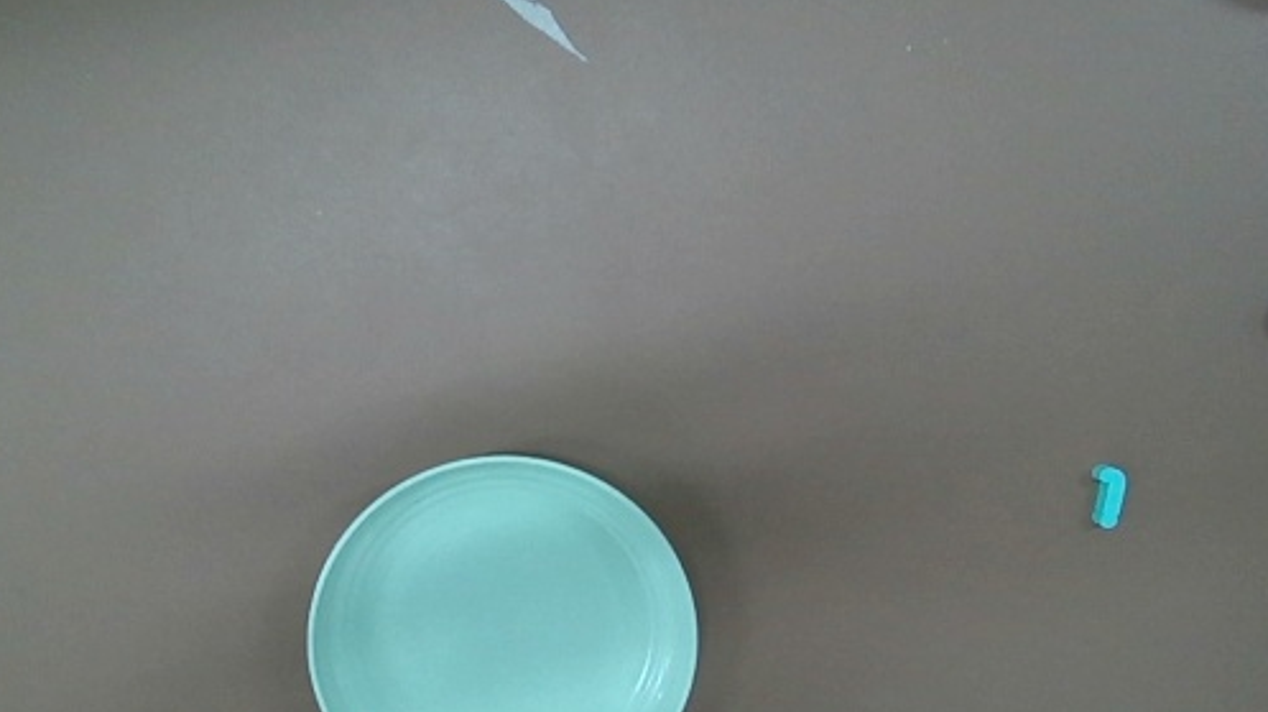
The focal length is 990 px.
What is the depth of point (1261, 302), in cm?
51.1
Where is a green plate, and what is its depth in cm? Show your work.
Pixel: (501, 641)
Edges: (309, 640), (695, 640)
Span in pixels = 695 − 309 = 386 px
Real span ≈ 19.7 cm
Depth = focal length × real span / span in pixels = 990 × 19.7 / 386 = 50.5 cm
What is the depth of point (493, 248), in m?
0.494
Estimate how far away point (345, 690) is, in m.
0.514
